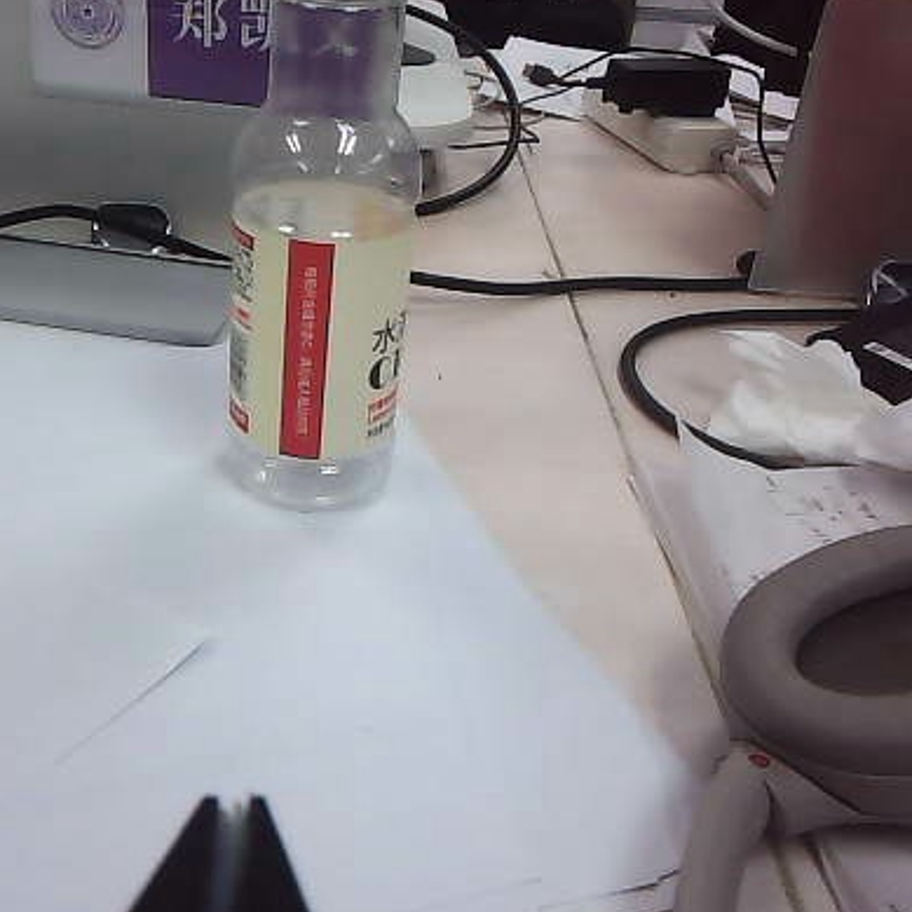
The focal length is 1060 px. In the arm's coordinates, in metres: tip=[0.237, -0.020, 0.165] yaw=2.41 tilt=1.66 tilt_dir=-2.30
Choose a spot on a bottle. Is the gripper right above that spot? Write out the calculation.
Bottle: pixel (329, 158)
Where the gripper would land: below the image
Gap right in the image: about 0.005 m
Gap up in the image: about 0.265 m
Image right, in the arm's axes = (cos(yaw), sin(yaw)) = (cos(2.41), sin(2.41)) = (-0.744, 0.668)
Image up, in the arm's axes = (-sin(yaw), cos(yaw)) = (-0.668, -0.744)
Move = gap right * image right + gap up * image up = 0.005 * (-0.744, 0.668) + 0.265 * (-0.668, -0.744) = (-0.181, -0.194) m
Goal = tip + move = (0.237, -0.020) + (-0.181, -0.194) = (0.056, -0.214) m
Distance to move = sqrt((-0.181)^2 + (-0.194)^2) = 0.265 m
Lined up (within 0.02 m)? 0.265 >= 0.02, so no
